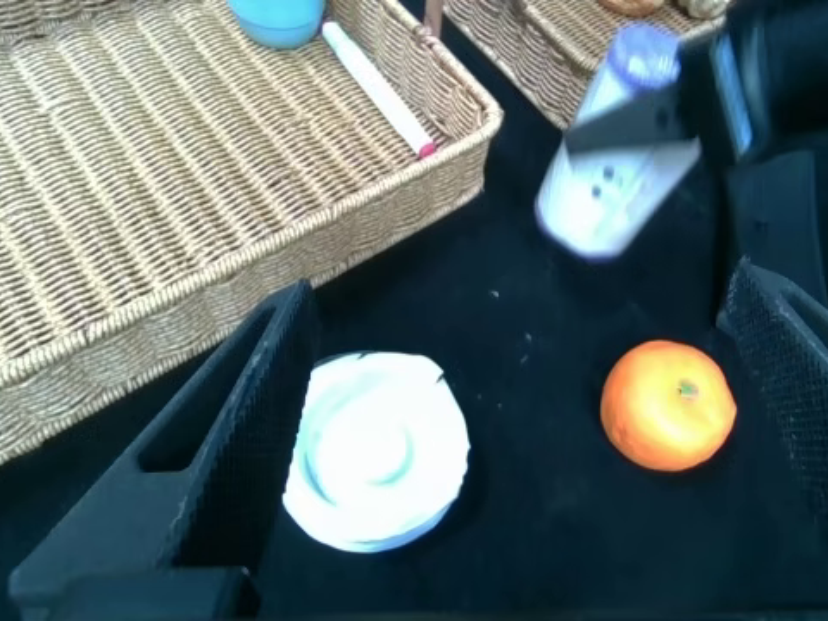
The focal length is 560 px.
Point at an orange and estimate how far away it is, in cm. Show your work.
Location: (666, 407)
Edges: (610, 378), (727, 436)
Apparent size = √((727 - 610)² + (436 - 378)²) = 131 px
True size ≈ 7.1 cm
Distance = focal length × true size / apparent size = 560 × 7.1 / 131 = 30.4 cm
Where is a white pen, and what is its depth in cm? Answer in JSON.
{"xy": [387, 100], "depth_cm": 41.8}
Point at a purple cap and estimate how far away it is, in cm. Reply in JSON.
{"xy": [644, 61], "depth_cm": 26.0}
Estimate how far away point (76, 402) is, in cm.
29.0
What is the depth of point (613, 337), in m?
0.37
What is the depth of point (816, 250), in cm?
40.1
